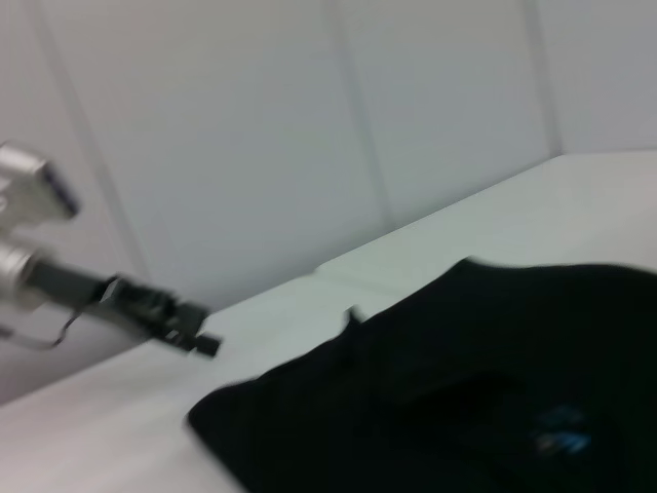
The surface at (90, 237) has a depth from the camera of 802 millimetres.
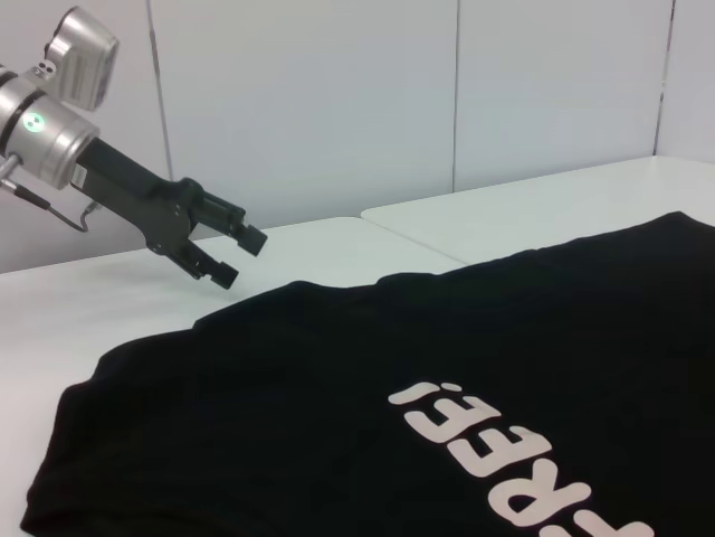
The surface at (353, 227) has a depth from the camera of 808 millimetres.
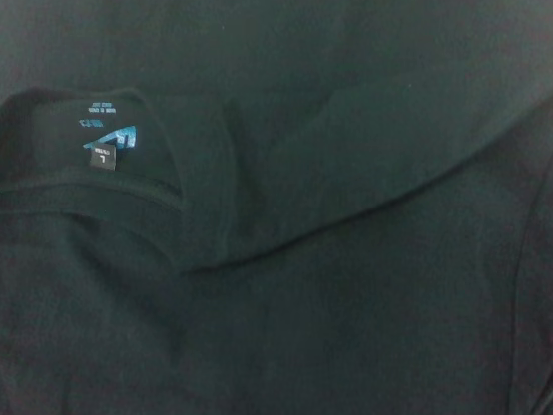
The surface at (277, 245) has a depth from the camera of 270 millimetres.
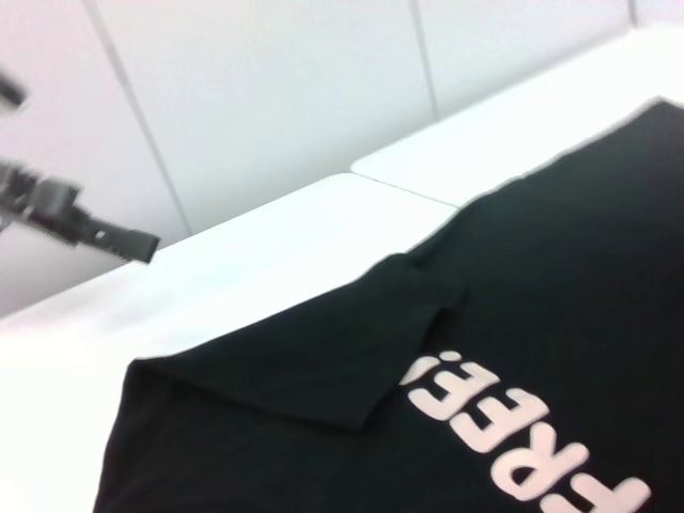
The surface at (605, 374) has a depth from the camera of 399 millimetres.
